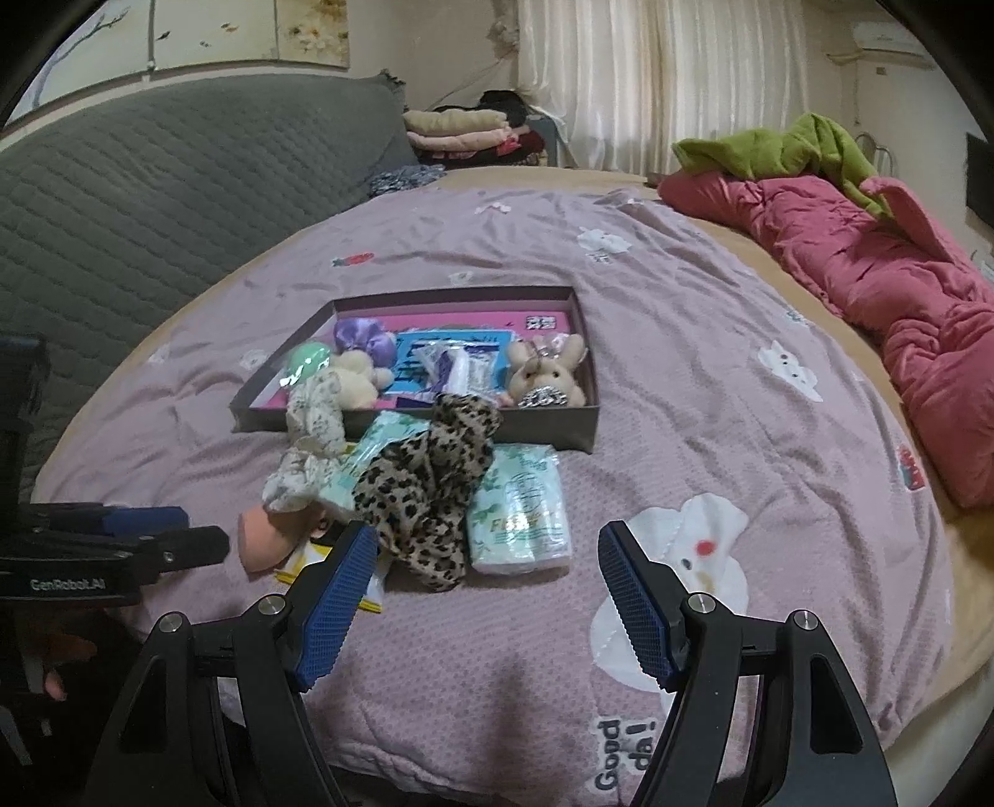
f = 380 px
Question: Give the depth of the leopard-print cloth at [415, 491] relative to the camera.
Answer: 7.3 inches

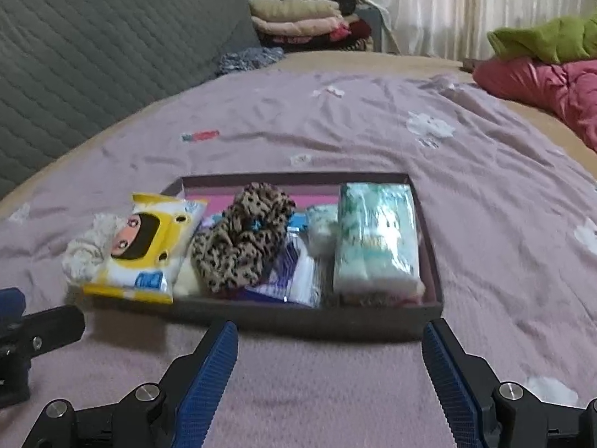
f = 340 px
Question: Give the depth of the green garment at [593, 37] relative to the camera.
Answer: 25.4 inches

